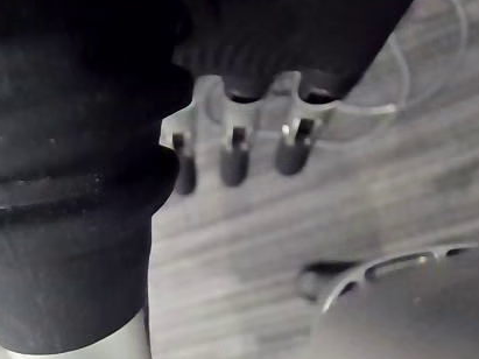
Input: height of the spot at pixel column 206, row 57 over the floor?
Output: Its height is 508 mm.
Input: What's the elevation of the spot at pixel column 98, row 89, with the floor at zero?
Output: Its height is 535 mm.
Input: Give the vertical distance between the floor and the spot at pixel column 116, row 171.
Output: Its height is 527 mm.
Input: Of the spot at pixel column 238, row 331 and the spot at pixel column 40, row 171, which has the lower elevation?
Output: It's the spot at pixel column 238, row 331.
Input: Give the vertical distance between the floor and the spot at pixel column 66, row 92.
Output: Its height is 537 mm.
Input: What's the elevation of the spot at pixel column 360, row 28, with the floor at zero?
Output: It's 499 mm up.
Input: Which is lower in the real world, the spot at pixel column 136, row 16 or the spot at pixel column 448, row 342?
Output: The spot at pixel column 448, row 342 is lower.
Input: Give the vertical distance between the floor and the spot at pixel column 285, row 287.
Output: Its height is 0 mm.
